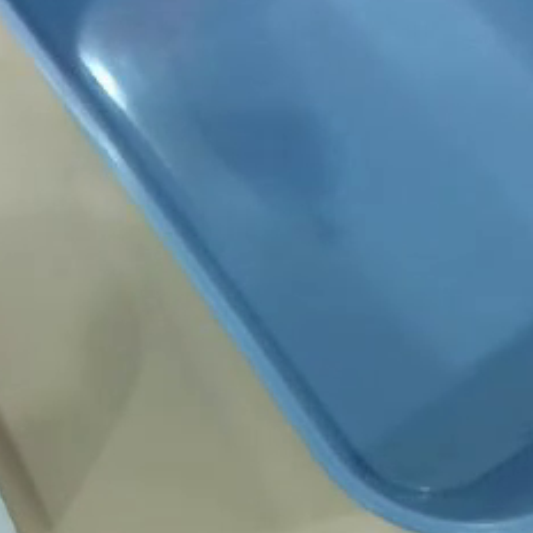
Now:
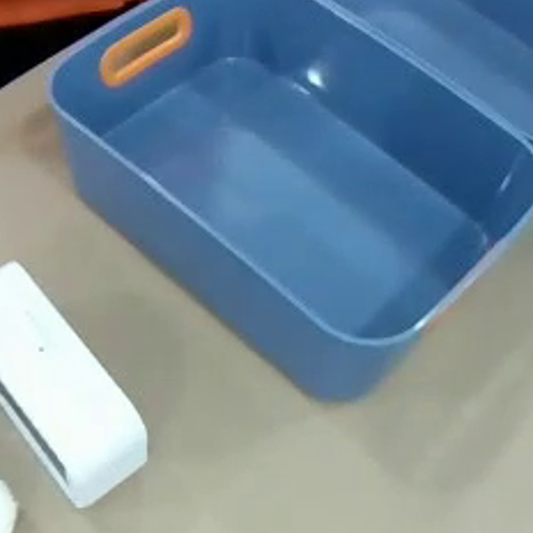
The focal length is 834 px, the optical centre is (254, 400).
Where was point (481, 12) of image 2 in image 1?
out of view
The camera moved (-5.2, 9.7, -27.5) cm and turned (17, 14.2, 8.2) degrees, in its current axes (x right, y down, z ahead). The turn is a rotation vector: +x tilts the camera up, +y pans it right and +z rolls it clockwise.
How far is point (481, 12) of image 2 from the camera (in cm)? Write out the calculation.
In image 1: out of view, so can't triangulate
Estimated depth: about 65.8 cm
